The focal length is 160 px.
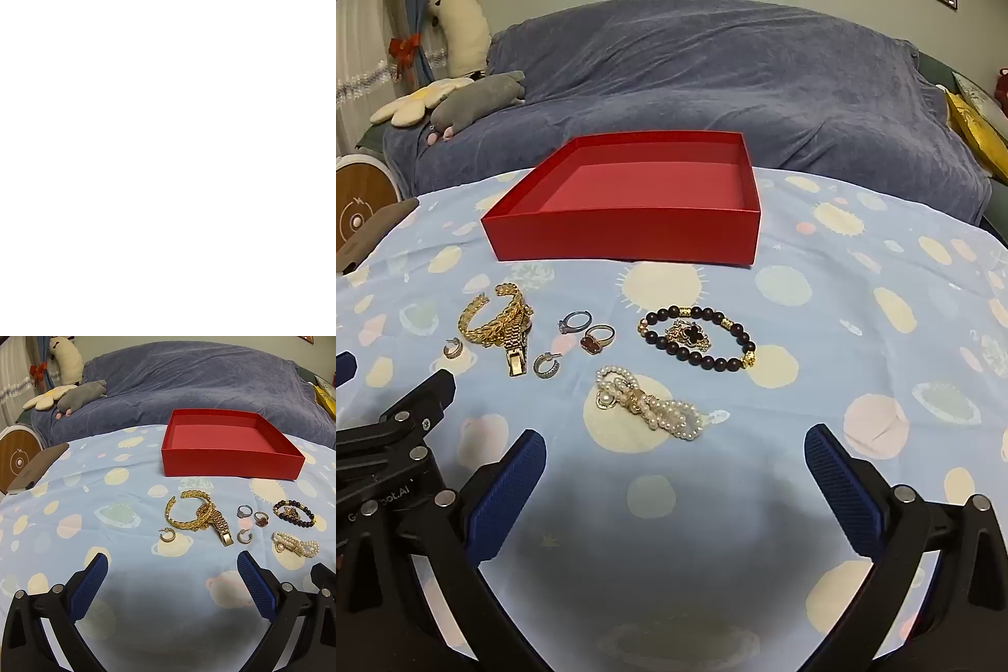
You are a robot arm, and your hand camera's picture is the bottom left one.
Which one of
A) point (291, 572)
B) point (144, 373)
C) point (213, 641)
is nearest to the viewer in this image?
point (213, 641)

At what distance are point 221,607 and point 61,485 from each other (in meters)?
0.34

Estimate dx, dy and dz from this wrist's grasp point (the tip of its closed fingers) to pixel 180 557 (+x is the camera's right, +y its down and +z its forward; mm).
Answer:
(9, 16, 32)

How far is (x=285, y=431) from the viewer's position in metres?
0.67

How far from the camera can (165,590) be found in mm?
138

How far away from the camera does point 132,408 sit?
0.75 m

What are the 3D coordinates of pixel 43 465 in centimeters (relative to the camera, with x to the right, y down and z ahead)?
(-35.4, -11.4, 34.1)

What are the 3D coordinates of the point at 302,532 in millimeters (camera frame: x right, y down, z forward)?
(182, 38, 157)

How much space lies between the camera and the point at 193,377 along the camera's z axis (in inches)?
34.43

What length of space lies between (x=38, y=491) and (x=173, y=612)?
0.35m

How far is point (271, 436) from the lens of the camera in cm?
29.3

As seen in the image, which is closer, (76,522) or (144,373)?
(76,522)

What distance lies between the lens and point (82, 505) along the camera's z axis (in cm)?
22.9

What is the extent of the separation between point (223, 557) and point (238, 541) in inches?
1.04

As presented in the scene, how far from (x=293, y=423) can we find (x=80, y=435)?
1.30 meters

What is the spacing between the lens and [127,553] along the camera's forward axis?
16.9cm

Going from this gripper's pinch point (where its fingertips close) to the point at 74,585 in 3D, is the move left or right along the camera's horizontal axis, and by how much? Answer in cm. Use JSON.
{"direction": "left", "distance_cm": 5.6}

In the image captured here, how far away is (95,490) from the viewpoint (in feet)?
0.82

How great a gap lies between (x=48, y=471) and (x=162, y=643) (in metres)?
0.45

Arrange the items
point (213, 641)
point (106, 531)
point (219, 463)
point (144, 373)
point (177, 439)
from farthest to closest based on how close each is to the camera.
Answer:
point (144, 373)
point (177, 439)
point (219, 463)
point (106, 531)
point (213, 641)

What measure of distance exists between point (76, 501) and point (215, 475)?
0.760ft

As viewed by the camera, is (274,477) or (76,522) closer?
(76,522)

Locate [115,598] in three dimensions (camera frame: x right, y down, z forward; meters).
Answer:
(-0.053, 0.094, 0.133)

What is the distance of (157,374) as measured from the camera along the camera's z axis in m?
0.91

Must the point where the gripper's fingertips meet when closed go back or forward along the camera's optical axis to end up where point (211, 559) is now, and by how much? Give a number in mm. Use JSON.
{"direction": "forward", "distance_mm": 27}

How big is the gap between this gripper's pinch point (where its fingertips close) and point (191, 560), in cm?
3.9
